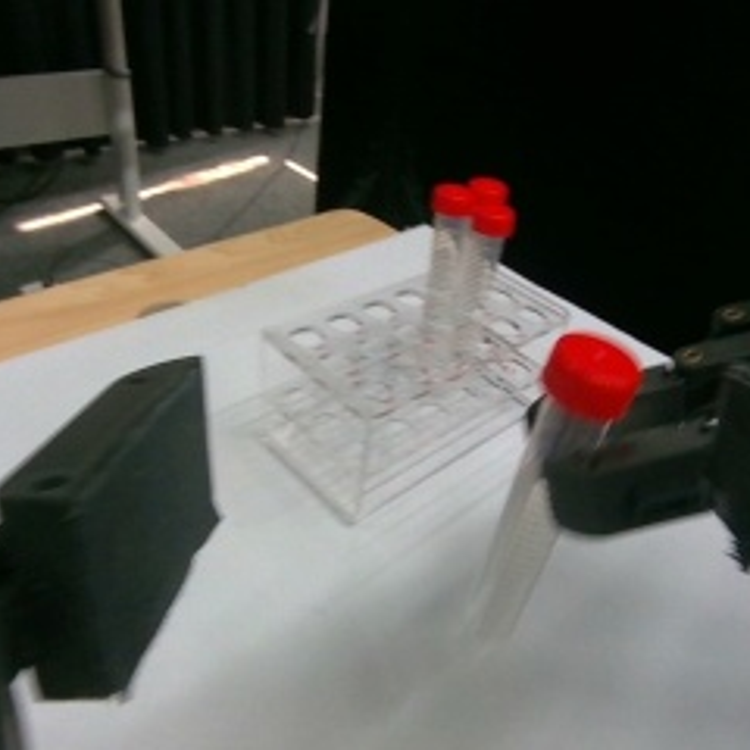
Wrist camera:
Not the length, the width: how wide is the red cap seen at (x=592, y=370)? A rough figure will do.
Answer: 0.02 metres or so.
